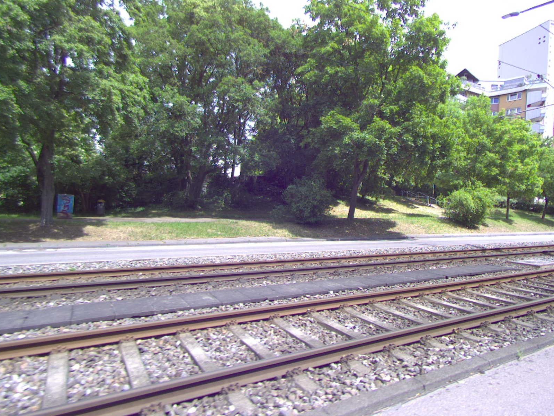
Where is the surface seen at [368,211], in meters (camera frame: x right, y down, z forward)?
(8.42, 0.36, 31.29)

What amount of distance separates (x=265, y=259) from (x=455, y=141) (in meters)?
15.7

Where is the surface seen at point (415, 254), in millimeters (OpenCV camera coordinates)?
(4806, 1546, 11861)

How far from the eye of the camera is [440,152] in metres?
19.2

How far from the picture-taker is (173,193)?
27.2 meters

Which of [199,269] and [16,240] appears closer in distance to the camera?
[199,269]

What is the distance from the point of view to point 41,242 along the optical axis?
12109 millimetres

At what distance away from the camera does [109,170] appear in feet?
74.2

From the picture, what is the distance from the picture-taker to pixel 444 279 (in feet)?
23.1

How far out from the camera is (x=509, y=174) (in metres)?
30.7

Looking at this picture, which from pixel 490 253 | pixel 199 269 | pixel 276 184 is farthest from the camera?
pixel 276 184

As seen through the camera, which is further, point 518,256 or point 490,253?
point 490,253

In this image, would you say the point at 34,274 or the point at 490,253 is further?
the point at 490,253

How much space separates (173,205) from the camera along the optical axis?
87.2ft

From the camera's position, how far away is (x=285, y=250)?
35.3 feet

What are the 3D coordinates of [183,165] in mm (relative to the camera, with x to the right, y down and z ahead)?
(-7306, -3184, 26617)

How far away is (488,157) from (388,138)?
16.9 m

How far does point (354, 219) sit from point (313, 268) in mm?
15888

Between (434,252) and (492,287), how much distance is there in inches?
213

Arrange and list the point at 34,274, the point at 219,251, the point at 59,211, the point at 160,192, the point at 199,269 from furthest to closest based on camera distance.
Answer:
the point at 160,192 > the point at 59,211 > the point at 219,251 > the point at 199,269 > the point at 34,274

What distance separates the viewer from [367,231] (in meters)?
22.0

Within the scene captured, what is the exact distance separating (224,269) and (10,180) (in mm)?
23504

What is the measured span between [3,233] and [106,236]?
351 cm
